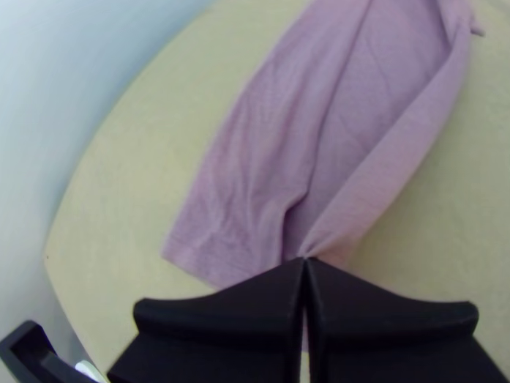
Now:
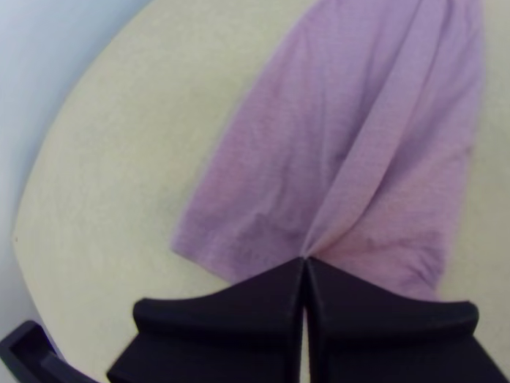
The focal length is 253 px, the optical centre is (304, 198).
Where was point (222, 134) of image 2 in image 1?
[193, 180]
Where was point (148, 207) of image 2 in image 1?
[149, 230]
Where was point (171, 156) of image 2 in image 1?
[163, 196]
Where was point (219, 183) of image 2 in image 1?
[190, 213]
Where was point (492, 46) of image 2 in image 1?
[415, 73]
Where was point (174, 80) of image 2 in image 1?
[164, 140]
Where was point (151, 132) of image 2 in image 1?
[150, 179]
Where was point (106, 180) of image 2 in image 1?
[121, 212]
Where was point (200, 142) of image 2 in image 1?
[180, 186]
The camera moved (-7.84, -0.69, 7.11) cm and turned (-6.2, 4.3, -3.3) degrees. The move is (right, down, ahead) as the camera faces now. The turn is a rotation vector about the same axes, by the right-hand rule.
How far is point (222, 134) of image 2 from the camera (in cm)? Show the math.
Same point in image 1: (193, 180)
Lens distortion: too large to triangulate
Estimated depth ≈ 17.5 cm
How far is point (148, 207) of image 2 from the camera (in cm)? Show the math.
Same point in image 1: (149, 230)
Lens distortion: too large to triangulate
Estimated depth ≈ 16.9 cm
